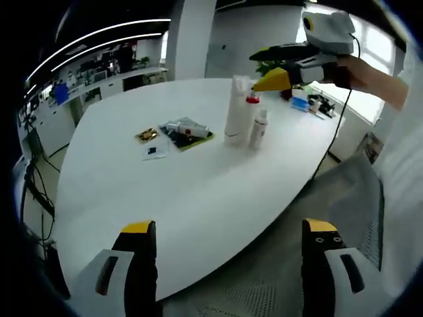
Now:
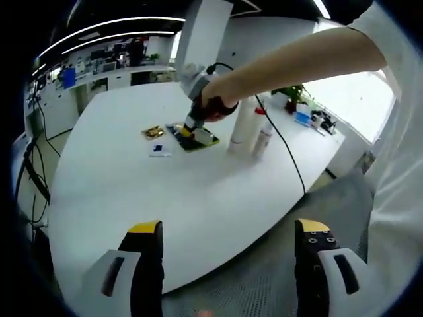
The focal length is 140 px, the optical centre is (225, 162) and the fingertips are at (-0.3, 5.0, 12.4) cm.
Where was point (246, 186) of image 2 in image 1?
[245, 179]
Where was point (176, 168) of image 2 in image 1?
[171, 168]
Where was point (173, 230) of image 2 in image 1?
[171, 230]
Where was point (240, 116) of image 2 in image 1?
[232, 107]
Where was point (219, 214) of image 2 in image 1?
[218, 211]
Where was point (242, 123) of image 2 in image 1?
[234, 115]
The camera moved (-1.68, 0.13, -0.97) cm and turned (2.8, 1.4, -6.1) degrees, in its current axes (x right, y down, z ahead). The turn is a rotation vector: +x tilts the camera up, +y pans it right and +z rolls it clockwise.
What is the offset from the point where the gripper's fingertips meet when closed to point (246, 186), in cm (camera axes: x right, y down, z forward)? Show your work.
In image 1: (245, 179)
Lens distortion: small
Without the rotation = (245, 179) rotated by (-2.8, -1.4, 6.1) degrees = (239, 188)
Disparity in x = 239 - 246 = -7 px, too small to triangulate
Depth ≈ 30.7 cm
Right of the camera ≈ 4.9 cm
Down from the camera ≈ 5.4 cm
Offset = (right, down, depth) - fingertips = (4.9, 5.4, 30.7) - (-0.3, 5.0, 12.4) = (5.2, 0.4, 18.3) cm
Would the fingertips close on that exact spot? no
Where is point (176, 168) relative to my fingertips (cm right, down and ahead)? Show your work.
In image 1: (171, 168)
Lens distortion: small
Without the rotation = (171, 168) rotated by (-2.8, -1.4, 6.1) degrees = (166, 169)
Disparity in x = 166 - 176 = -10 px
Pixels from centre = 166 - 225 = -59 px
Depth = (focal length × move right - pixels from centre × move ahead) / disparity = (140 × (-1.68) - (-59) × (-0.97)) / (-10) = (-235.2 - 57.23) / (-10) = -292.43 / (-10) = 29.2 cm
Right of the camera ≈ -10.7 cm
Down from the camera ≈ 1.4 cm
Offset = (right, down, depth) - fingertips = (-10.7, 1.4, 29.2) - (-0.3, 5.0, 12.4) = (-10.4, -3.6, 16.8) cm
Would the fingertips close on that exact spot? no
